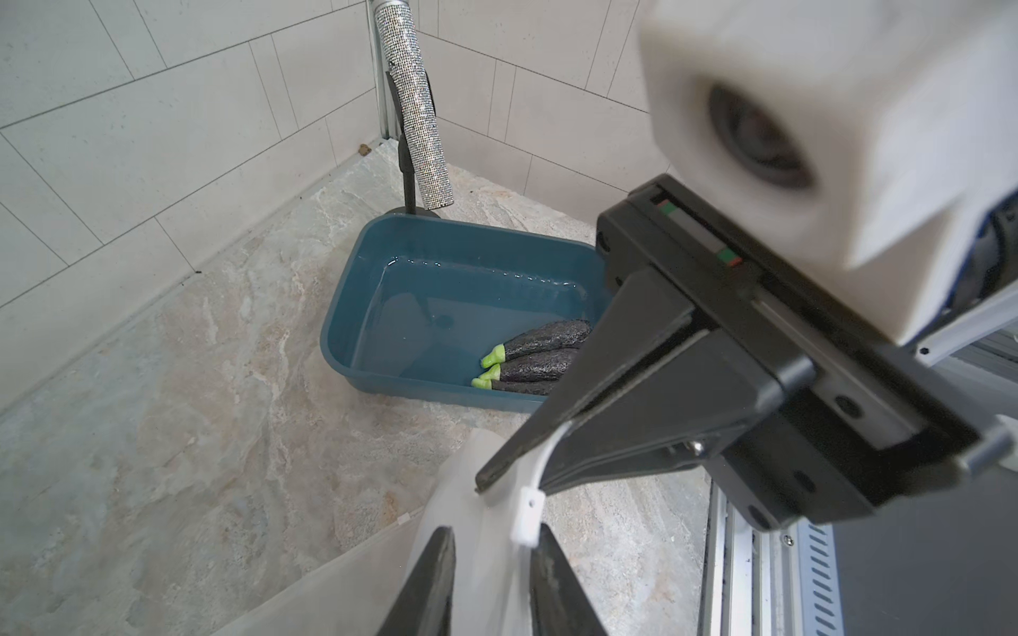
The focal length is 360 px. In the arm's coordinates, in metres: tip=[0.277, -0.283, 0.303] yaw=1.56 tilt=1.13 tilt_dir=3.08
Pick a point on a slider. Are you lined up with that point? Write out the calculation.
Slider: pixel (526, 504)
Where the gripper would land if lowered vertically: (495, 534)
Gap right in the picture ≈ 0.007 m
Gap up in the picture ≈ 0.004 m
Picture right, in the arm's axes = (cos(yaw), sin(yaw)) = (cos(1.56), sin(1.56)) = (0.011, 1.000)
Picture up, in the arm's axes = (-sin(yaw), cos(yaw)) = (-1.000, 0.011)
Move = gap right × picture right + gap up × picture up = 0.007 × (0.011, 1.000) + 0.004 × (-1.000, 0.011) = (-0.004, 0.007) m
Target = tip + move = (0.277, -0.283) + (-0.004, 0.007) = (0.273, -0.276) m
Length of the move = √((-0.004)² + 0.007²) = 0.008 m
Lined up (within 0.02 m)? 0.008 < 0.02, so yes
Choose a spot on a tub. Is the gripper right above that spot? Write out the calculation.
Tub: pixel (353, 308)
Where the gripper would land if lowered vertically: (495, 534)
Gap right in the picture ≈ -0.148 m
Gap up in the picture ≈ 0.275 m
Picture right, in the arm's axes = (cos(yaw), sin(yaw)) = (cos(1.56), sin(1.56)) = (0.011, 1.000)
Picture up, in the arm's axes = (-sin(yaw), cos(yaw)) = (-1.000, 0.011)
Move = gap right × picture right + gap up × picture up = -0.148 × (0.011, 1.000) + 0.275 × (-1.000, 0.011) = (-0.277, -0.145) m
Target = tip + move = (0.277, -0.283) + (-0.277, -0.145) = (0.000, -0.428) m
Length of the move = √((-0.277)² + (-0.145)²) = 0.313 m
Lined up (within 0.02 m)? 0.313 ≥ 0.02, so no
